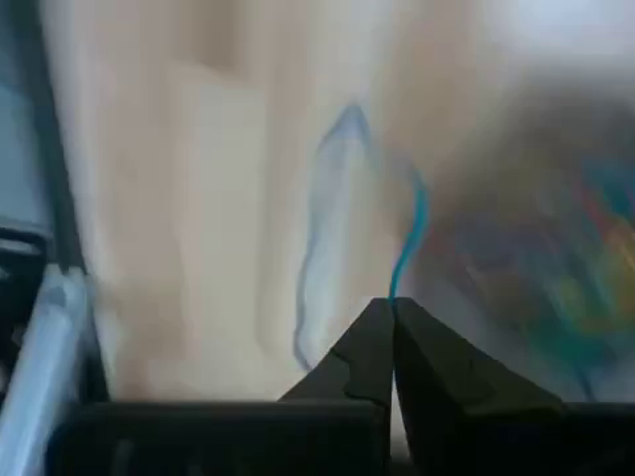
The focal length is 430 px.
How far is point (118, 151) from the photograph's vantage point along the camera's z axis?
214mm

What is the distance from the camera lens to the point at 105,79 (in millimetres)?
199

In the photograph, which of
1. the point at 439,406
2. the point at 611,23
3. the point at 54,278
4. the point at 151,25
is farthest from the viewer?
the point at 54,278

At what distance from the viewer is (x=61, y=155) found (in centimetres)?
21.9

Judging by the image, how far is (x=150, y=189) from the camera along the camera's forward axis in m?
0.22

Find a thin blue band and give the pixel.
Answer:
(409, 245)

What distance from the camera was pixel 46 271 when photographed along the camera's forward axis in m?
0.26

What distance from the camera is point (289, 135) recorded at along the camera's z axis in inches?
7.83

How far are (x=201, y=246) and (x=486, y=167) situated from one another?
0.15 meters

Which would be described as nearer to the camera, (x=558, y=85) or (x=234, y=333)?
(x=558, y=85)

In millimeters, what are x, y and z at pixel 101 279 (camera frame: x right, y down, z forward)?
(-122, 24, 252)

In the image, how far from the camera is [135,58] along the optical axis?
0.19m

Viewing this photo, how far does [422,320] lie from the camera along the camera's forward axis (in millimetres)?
89

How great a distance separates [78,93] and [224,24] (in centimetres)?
7.7

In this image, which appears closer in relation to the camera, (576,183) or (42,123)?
(576,183)

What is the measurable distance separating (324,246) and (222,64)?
3.81 inches

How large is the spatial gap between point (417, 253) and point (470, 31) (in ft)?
0.34

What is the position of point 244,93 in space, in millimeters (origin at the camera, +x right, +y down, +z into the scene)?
(-32, -64, 193)
